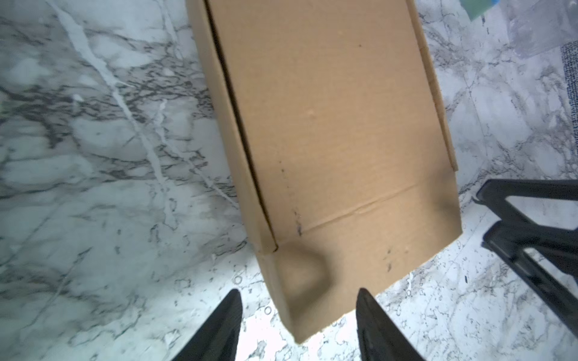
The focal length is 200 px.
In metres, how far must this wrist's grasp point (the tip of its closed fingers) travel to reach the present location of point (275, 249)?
0.025

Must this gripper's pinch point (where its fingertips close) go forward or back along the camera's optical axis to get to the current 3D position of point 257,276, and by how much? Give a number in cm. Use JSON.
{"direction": "forward", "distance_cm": 4.9}

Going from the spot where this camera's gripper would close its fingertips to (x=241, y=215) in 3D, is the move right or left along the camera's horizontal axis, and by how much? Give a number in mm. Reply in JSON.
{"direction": "left", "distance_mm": 39}

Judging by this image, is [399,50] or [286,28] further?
[399,50]

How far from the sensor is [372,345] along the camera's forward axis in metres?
0.075

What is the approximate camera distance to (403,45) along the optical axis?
0.143 m

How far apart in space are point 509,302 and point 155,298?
402mm

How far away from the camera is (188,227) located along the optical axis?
12.8cm

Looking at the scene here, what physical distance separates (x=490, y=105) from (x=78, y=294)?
1.500 ft

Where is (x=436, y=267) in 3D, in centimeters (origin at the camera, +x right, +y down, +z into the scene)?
(14.9, 8.2, 21.6)

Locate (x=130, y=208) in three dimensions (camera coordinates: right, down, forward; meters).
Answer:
(-0.098, 0.012, 0.118)

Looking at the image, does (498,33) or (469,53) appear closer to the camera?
(469,53)

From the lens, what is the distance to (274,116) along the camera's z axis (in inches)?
3.95

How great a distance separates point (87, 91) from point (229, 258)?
0.123m

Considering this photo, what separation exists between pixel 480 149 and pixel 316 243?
0.292 metres

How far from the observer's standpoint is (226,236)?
0.137 m

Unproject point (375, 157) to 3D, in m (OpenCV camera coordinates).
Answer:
(0.047, -0.016, 0.123)

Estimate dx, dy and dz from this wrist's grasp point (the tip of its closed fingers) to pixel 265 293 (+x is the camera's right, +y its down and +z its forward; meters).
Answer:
(-0.022, 0.021, 0.050)

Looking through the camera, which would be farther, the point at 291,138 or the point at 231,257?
the point at 231,257

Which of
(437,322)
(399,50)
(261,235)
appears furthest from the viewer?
(437,322)

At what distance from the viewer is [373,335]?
0.072 metres

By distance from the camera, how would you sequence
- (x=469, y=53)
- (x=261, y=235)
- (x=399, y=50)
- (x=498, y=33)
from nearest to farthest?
(x=261, y=235)
(x=399, y=50)
(x=469, y=53)
(x=498, y=33)

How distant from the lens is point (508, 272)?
270 mm

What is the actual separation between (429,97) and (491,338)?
0.288 metres

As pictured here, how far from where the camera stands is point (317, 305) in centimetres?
10.4

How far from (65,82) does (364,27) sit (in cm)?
17.6

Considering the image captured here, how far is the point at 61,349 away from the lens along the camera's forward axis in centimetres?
10.3
